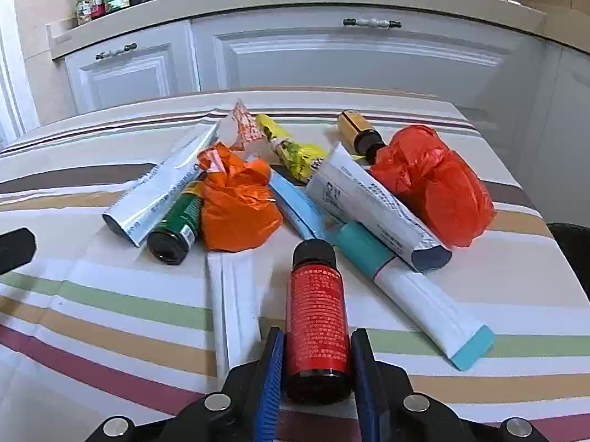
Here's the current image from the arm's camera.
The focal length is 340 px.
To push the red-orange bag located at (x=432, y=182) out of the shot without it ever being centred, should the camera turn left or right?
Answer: left
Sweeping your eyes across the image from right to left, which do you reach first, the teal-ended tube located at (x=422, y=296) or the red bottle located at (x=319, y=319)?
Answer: the teal-ended tube
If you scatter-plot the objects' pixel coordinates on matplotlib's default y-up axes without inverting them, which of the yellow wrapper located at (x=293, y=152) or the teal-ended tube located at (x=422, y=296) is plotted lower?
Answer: the yellow wrapper
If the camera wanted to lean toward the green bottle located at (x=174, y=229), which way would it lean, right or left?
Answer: left
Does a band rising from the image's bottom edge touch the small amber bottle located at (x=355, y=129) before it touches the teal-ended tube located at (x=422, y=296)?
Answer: no
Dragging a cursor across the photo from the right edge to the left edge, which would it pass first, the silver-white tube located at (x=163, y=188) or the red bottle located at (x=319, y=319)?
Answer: the red bottle
